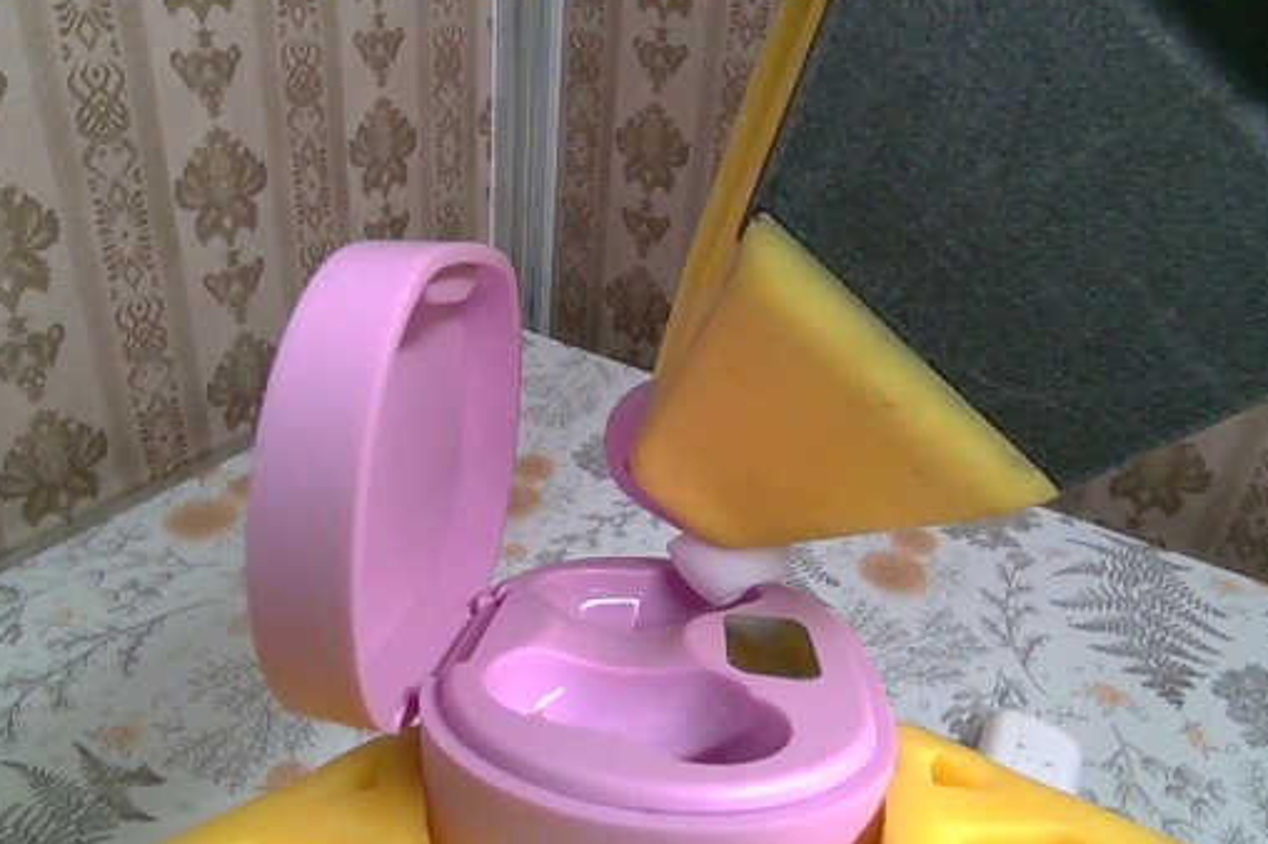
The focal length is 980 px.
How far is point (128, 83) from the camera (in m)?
0.54
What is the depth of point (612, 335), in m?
0.88
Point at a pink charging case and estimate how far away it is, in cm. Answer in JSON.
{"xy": [657, 765], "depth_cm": 6.7}
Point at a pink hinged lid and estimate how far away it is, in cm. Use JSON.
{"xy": [335, 515], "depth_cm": 6.2}
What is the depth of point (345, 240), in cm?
71.4
